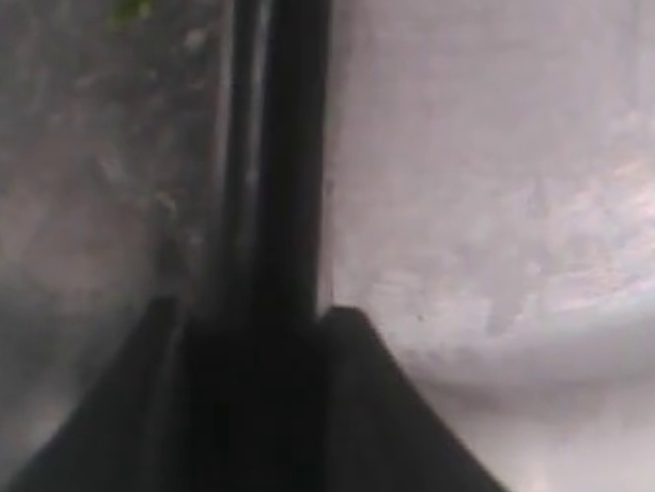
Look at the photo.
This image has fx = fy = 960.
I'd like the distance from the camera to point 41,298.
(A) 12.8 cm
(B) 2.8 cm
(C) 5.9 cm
(A)
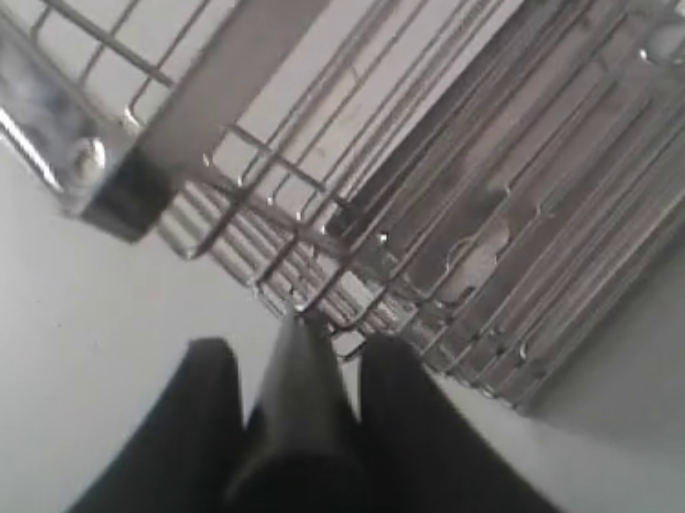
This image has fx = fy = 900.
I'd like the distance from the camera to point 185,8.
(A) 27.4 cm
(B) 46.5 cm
(B)
